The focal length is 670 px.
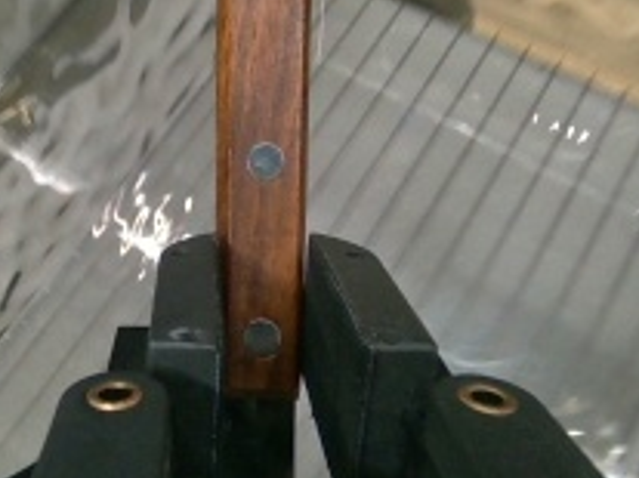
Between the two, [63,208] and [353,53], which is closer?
[63,208]

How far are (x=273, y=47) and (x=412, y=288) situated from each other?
0.359ft

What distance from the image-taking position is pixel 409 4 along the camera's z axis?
0.227m

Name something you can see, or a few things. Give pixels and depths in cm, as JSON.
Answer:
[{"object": "wooden-handled utensil", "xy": [267, 57], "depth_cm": 9.2}]

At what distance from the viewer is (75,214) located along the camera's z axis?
18.8 cm

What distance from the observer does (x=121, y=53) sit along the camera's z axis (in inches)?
8.19

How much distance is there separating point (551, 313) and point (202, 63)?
0.124 meters

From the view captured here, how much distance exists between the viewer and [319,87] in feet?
0.691

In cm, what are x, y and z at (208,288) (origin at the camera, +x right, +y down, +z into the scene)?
(-1.4, 0.6, 8.4)

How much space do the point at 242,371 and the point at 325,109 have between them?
0.132 m

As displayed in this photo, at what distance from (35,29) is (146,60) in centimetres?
4.1

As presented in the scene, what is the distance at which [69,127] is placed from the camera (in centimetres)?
19.8

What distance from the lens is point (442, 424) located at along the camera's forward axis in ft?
0.224

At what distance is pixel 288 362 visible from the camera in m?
0.091

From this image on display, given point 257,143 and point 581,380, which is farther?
point 581,380

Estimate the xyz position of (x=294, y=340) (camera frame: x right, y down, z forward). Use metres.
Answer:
(-0.004, 0.014, 0.091)

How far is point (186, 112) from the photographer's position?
0.663ft

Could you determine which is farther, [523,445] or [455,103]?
[455,103]
